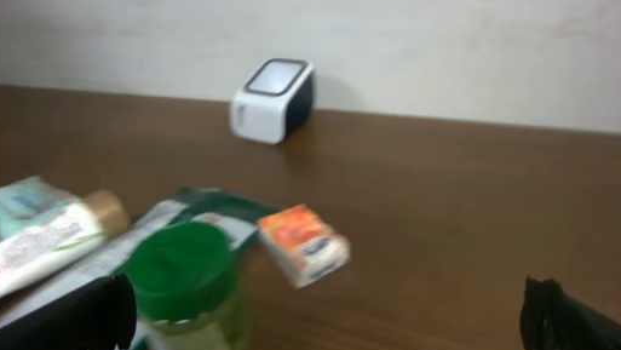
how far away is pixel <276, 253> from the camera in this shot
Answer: approximately 34.0 centimetres
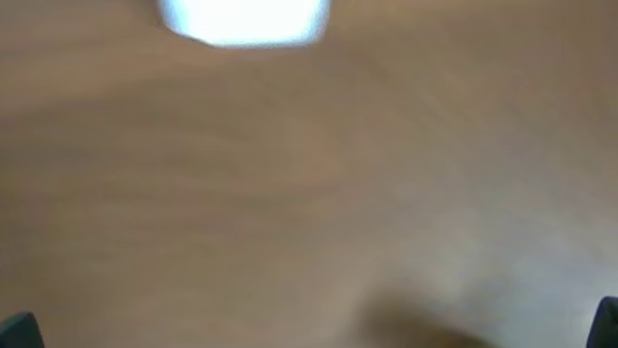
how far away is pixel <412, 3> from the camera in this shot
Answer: approximately 40.9 centimetres
